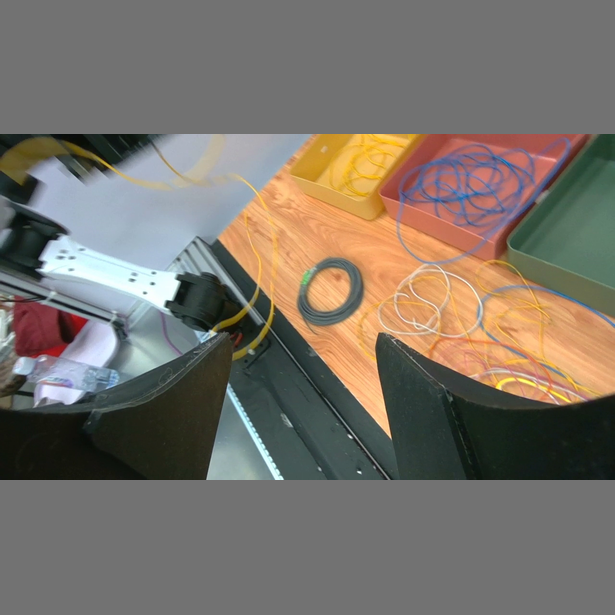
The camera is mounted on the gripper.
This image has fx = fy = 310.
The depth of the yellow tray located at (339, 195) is 0.538 m.
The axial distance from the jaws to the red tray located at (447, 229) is 0.271 m.
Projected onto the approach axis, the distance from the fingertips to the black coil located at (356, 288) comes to 0.257 m.
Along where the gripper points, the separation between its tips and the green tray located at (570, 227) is 0.246 m.
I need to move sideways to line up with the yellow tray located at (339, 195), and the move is 0.062 m to the right.
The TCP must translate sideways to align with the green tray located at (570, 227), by 0.342 m to the right.
